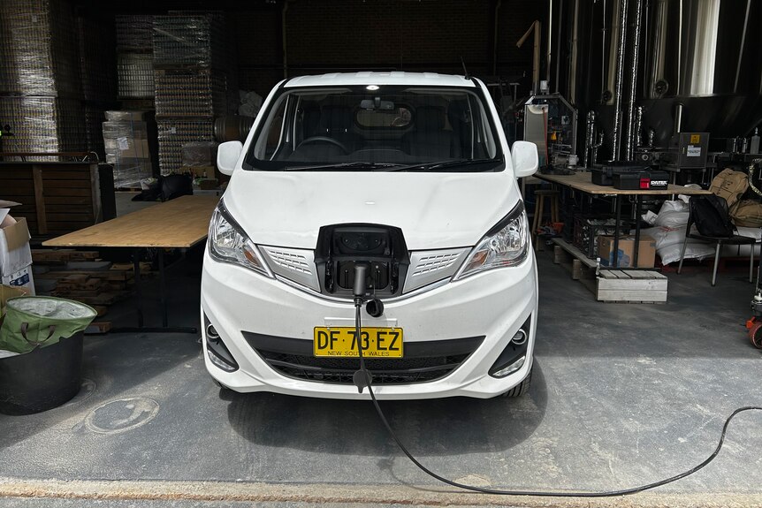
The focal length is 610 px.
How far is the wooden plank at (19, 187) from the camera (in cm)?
706.2
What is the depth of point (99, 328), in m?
4.46
